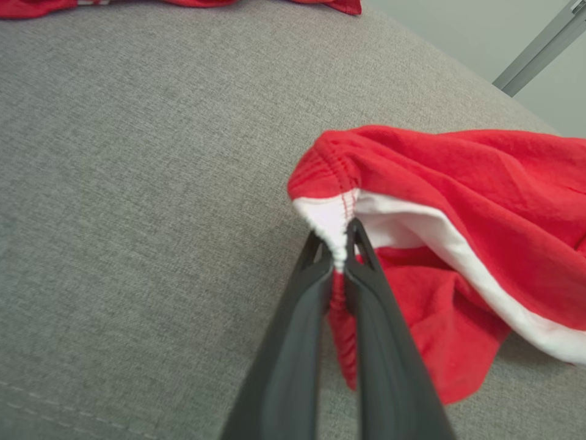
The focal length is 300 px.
Q: distance camera the surface at (88, 21)
[A] 9.8 centimeters [B] 16.7 centimeters
A: B
Q: How far from the camera would you say the surface at (152, 173) is?
[A] 27.3 centimeters [B] 53.4 centimeters [C] 14.0 centimeters [D] 104.2 centimeters
A: C
Q: Find the distance between the surface at (232, 263) and the camera.
[A] 13.4 centimeters [B] 22.0 centimeters
A: A
Q: Need the camera-distance difference: the surface at (552, 74) minus the surface at (56, 305).
[A] 43.7 centimeters [B] 20.9 centimeters
A: A
